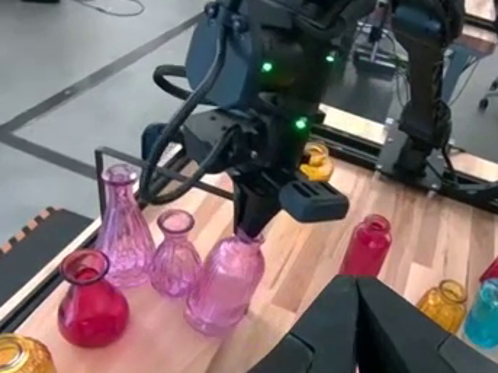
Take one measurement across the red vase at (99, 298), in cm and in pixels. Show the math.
True size ≈ 5.9 cm
Opposite edges: (64, 298), (125, 298)
Size in pixels = 125 - 64 = 61 px
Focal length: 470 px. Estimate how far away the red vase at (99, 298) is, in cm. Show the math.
Distance = focal length × true size / size in pixels = 470 × 5.9 / 61 = 45.5 cm
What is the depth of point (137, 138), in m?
2.227
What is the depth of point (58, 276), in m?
0.561
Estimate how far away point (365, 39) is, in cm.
293.6
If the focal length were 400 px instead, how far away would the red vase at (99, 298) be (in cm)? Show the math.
Distance = focal length × true size / size in pixels = 400 × 5.9 / 61 = 38.7 cm
